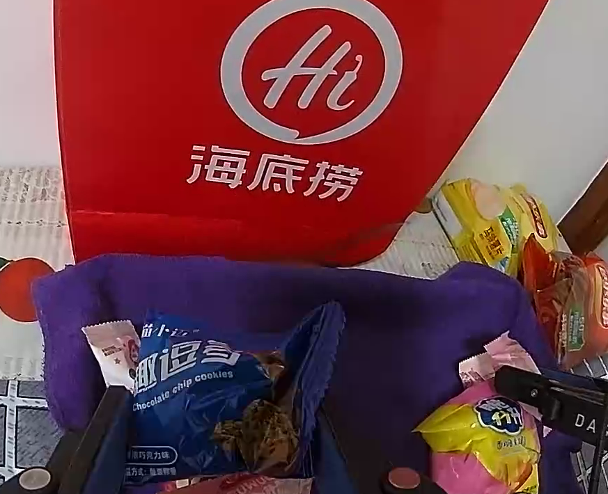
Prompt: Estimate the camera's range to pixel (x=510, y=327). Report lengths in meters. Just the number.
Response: 0.317

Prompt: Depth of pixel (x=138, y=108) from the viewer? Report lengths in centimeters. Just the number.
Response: 17.5

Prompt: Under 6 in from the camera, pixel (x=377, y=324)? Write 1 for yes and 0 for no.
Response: 0

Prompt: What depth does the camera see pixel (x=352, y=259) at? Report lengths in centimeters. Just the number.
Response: 31.1

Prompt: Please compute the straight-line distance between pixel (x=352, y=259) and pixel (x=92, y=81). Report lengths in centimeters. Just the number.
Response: 21.2

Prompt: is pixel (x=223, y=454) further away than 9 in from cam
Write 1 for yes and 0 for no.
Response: 0

